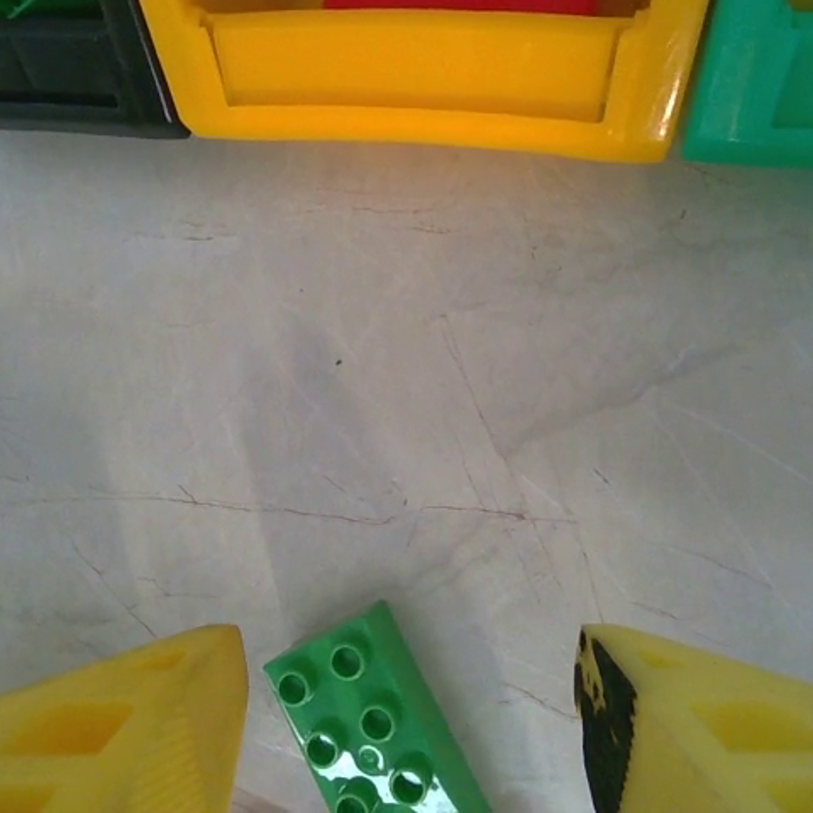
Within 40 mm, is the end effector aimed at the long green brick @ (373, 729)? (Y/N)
N
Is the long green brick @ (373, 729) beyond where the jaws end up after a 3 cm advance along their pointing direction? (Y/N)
Y
